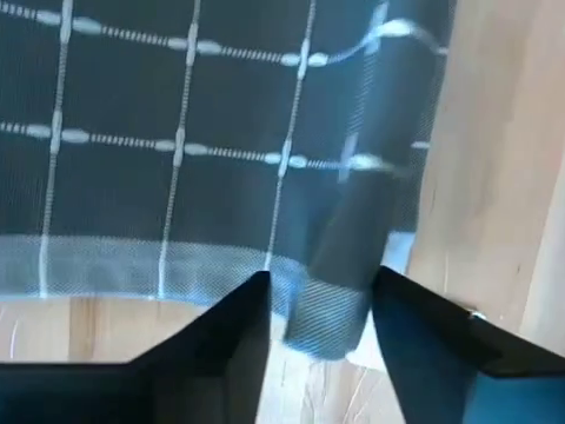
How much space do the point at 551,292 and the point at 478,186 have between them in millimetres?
62

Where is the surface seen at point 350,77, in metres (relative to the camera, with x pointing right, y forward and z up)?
(0.021, 0.118, 0.042)

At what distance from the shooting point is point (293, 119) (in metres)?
0.12

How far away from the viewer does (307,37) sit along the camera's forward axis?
11.7cm

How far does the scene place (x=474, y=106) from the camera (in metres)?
0.14

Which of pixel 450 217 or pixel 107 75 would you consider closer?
pixel 107 75

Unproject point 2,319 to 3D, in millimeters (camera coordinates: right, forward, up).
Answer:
(-93, 127, -36)

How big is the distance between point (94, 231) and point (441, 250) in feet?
0.42

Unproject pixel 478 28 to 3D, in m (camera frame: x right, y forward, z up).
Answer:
(0.070, 0.134, 0.065)

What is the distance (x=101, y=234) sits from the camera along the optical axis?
12.2 centimetres

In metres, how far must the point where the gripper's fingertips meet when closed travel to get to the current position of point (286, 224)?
0.03

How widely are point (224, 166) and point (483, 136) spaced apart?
0.10 m

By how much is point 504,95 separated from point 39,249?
0.17m

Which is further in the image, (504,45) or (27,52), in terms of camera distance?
(504,45)

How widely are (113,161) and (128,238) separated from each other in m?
0.03

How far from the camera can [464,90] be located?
13.8 centimetres

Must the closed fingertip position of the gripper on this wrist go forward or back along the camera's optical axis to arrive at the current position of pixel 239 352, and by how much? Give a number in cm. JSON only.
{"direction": "back", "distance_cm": 4.8}

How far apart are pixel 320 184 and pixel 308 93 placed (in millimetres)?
29

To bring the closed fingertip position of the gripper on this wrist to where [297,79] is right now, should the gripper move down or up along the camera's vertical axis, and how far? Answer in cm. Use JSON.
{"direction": "up", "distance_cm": 6.2}

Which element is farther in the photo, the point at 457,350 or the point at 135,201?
the point at 135,201

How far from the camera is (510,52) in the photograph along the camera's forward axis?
0.14 metres

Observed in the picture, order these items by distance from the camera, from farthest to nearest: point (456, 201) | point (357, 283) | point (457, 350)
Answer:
1. point (456, 201)
2. point (357, 283)
3. point (457, 350)

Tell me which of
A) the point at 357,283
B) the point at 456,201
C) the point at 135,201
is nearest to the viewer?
the point at 357,283

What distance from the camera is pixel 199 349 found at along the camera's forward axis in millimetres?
59

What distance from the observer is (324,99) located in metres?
0.12

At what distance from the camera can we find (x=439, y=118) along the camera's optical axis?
139mm

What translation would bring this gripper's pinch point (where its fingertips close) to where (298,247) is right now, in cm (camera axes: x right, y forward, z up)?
(-0.7, 1.8, 0.8)
